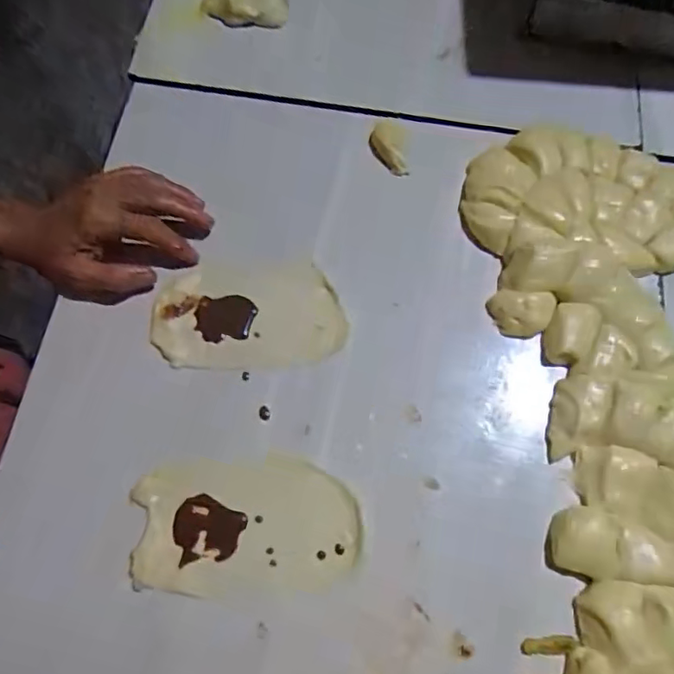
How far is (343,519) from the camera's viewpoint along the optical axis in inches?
16.46

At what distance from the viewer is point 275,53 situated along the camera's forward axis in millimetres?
724

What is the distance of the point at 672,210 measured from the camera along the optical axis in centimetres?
49.2

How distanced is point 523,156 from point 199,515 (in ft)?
1.321

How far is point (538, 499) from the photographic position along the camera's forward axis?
1.396ft

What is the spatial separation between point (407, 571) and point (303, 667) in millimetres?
95

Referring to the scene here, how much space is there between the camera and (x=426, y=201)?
0.555m

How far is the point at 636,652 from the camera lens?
371 millimetres

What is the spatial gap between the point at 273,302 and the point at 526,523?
258mm

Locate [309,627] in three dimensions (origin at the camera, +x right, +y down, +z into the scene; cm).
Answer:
(-1.8, 19.7, 39.8)

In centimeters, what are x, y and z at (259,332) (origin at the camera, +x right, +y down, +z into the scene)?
(-6.2, -0.4, 45.9)

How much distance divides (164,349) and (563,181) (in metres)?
0.368

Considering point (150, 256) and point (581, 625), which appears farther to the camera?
point (150, 256)

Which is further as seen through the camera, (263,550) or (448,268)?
(448,268)

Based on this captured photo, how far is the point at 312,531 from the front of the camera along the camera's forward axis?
1.362 feet

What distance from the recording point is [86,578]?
1.374ft

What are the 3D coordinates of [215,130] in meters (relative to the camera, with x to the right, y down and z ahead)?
(-0.122, -0.207, 0.567)

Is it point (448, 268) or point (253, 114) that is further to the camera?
point (448, 268)

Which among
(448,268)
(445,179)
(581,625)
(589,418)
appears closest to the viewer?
(581,625)

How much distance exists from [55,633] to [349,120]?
0.468 meters

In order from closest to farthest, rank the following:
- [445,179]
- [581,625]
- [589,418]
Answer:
[581,625]
[589,418]
[445,179]

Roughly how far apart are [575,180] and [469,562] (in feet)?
1.091

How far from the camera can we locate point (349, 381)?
1.479 ft
